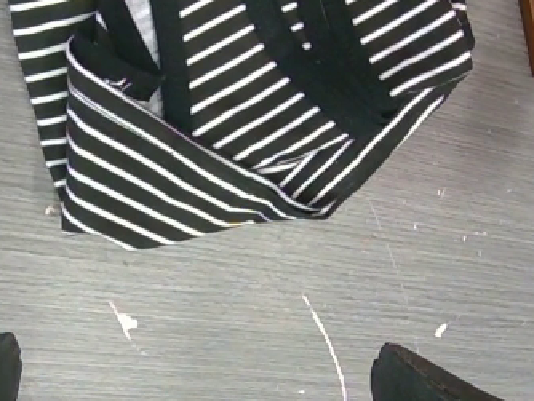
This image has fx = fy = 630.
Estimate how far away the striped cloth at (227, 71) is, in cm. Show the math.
Physical size ~ 19.9 cm
Edges: (23, 71), (467, 71)
Size in the image = 467 - 23 = 444 px
Depth = focal length * physical size / size in the image = 630 * 19.9 / 444 = 28.2 cm
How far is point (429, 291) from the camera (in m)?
0.36
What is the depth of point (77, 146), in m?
0.25
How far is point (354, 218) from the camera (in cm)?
33.5
